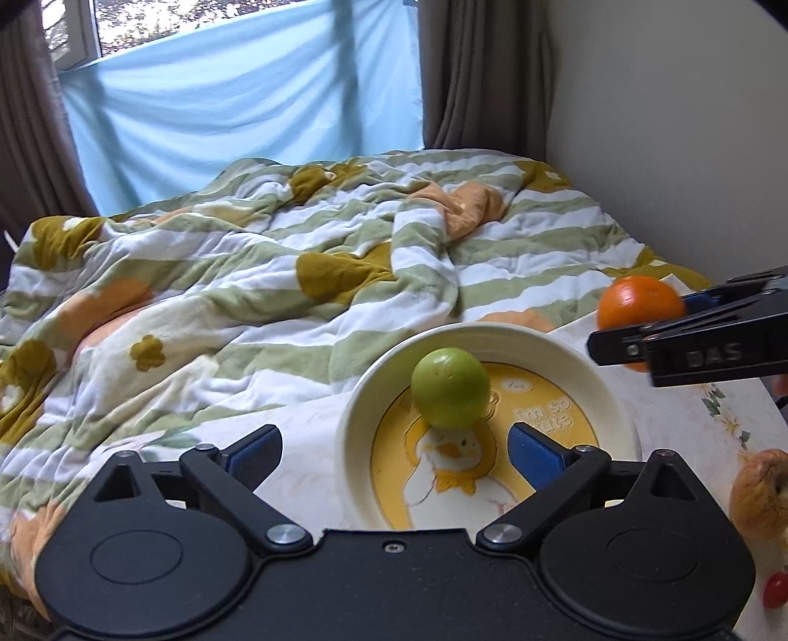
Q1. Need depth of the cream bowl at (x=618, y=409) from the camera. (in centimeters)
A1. about 21.4 cm

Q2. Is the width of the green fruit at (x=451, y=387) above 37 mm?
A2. yep

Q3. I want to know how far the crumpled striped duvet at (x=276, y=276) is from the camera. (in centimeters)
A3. about 58.9 cm

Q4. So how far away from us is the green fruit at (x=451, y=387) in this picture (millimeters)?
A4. about 217 mm

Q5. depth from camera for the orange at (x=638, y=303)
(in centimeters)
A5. about 16.0 cm

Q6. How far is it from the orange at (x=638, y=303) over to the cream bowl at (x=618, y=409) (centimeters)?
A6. about 8.9 cm

